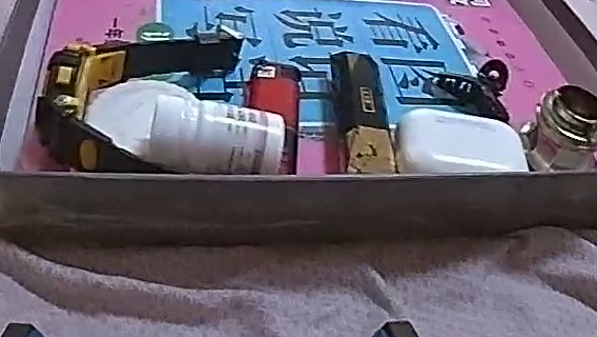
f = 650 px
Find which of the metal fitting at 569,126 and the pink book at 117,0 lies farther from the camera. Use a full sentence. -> Of the metal fitting at 569,126 and the pink book at 117,0, the more remote from the camera is the pink book.
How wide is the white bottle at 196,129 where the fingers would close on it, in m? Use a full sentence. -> Width-wise, the white bottle at 196,129 comes in at 0.025 meters.
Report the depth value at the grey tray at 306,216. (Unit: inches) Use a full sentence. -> Measured from the camera, the grey tray at 306,216 is 9.3 inches away.
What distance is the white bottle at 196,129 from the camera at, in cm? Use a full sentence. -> From where the picture was taken, the white bottle at 196,129 is about 22.8 centimeters away.
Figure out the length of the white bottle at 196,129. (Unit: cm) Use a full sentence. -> Taking its longest dimension, the white bottle at 196,129 measures about 4.8 centimeters.
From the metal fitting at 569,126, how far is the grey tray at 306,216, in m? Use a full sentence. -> Taking depth into account, the metal fitting at 569,126 and the grey tray at 306,216 are 0.129 meters apart.
